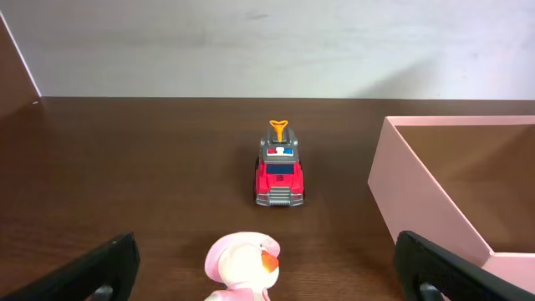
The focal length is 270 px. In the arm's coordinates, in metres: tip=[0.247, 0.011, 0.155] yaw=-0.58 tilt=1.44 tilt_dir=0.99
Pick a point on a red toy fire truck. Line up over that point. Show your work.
Red toy fire truck: at (279, 183)
Where the gripper would land: below the picture
Offset right in the picture ≈ 0.014 m
Offset up in the picture ≈ 0.188 m
Picture right, in the arm's axes = (cos(yaw), sin(yaw)) = (cos(-0.58), sin(-0.58)) = (0.836, -0.548)
Picture up, in the arm's axes = (-sin(yaw), cos(yaw)) = (0.548, 0.836)
Move = offset right × picture right + offset up × picture up = 0.014 × (0.836, -0.548) + 0.188 × (0.548, 0.836) = (0.115, 0.149) m
Target = tip + move = (0.247, 0.011) + (0.115, 0.149) = (0.362, 0.160) m
Distance to move = √(0.115² + 0.149²) = 0.188 m
Already lined up (within 0.02 m)? 0.188 ≥ 0.02, so no
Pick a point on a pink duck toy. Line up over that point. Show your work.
Pink duck toy: at (242, 262)
Where the gripper would land: below the picture
Offset right in the picture ≈ -0.020 m
Offset up in the picture ≈ 0.079 m
Picture right, in the arm's axes = (cos(yaw), sin(yaw)) = (cos(-0.58), sin(-0.58)) = (0.836, -0.548)
Picture up, in the arm's axes = (-sin(yaw), cos(yaw)) = (0.548, 0.836)
Move = offset right × picture right + offset up × picture up = -0.020 × (0.836, -0.548) + 0.079 × (0.548, 0.836) = (0.027, 0.077) m
Target = tip + move = (0.247, 0.011) + (0.027, 0.077) = (0.274, 0.088) m
Distance to move = √(0.027² + 0.077²) = 0.082 m
Already lined up (within 0.02 m)? 0.082 ≥ 0.02, so no
